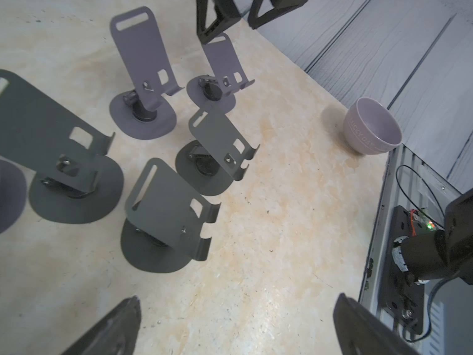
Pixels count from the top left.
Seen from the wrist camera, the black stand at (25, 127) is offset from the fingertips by 15 centimetres to the left.
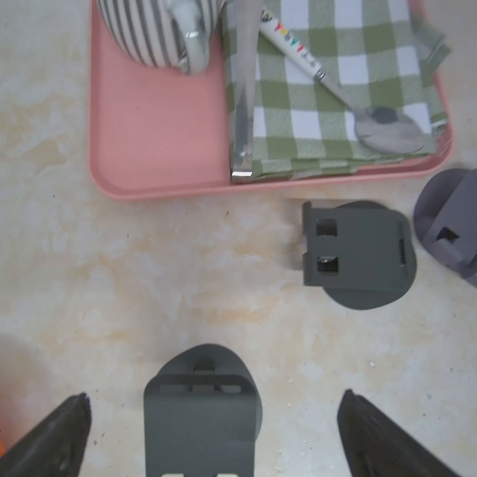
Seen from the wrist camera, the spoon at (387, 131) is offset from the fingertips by 14 centimetres to the right.
